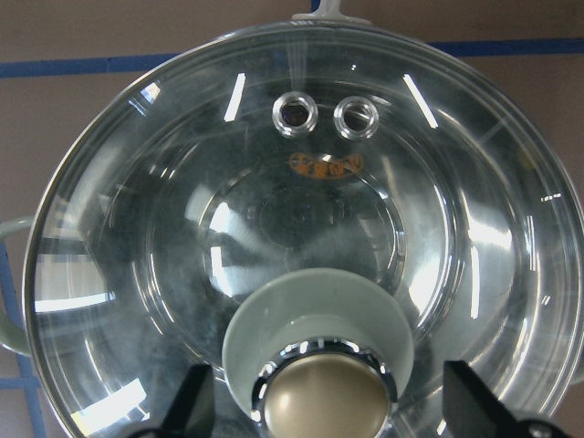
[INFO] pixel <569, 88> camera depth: 29.3 cm
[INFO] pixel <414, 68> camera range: 16.7 cm
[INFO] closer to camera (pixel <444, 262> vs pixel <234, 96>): pixel <234, 96>
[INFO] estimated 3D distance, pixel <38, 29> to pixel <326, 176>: 21.1 cm
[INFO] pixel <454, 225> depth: 24.3 cm
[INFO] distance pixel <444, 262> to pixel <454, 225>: 2.7 cm
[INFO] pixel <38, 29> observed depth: 27.3 cm
